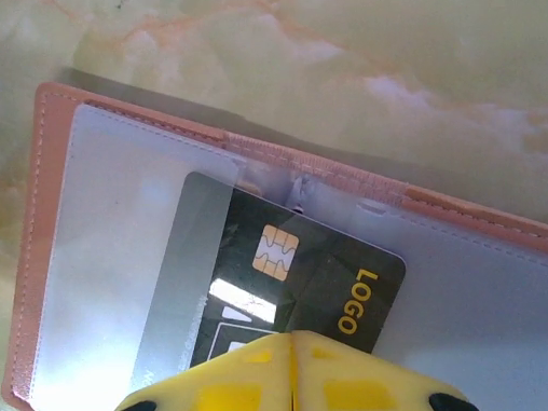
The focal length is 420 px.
I want to know how far the black credit card near (292, 273) is from the spot at pixel (199, 389).
A) 22 mm
B) 8 mm
C) 36 mm
D) 13 mm

C)

I want to know how far the spot at pixel (374, 121) is from the spot at pixel (185, 73).
A) 106 mm
B) 50 mm

B)

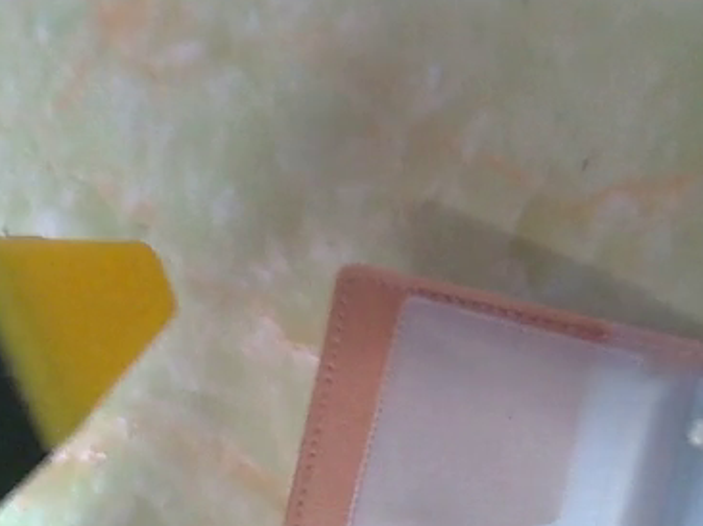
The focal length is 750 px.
I want to know how far the spot at pixel (164, 359) is from the open reddish-brown leather-like card holder near (460, 521).
A) 69 mm
B) 126 mm

B)

I want to know how far the spot at pixel (202, 58) is from the spot at pixel (521, 37).
A) 72 mm
B) 120 mm

B)

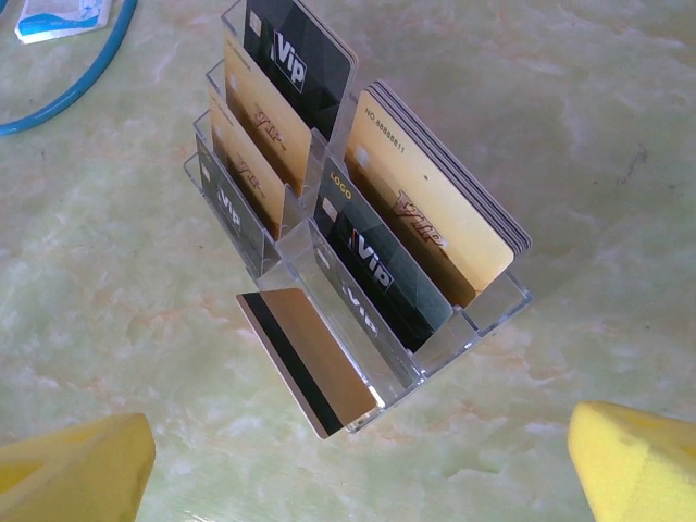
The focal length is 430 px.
I want to know how far the spot at pixel (351, 328) is from the tube near (82, 87).
A) 679 mm
B) 309 mm

B)

I want to know how far the credit cards near (424, 207) is from the spot at pixel (17, 406).
A) 202 mm
B) 319 mm
C) 128 mm

B)

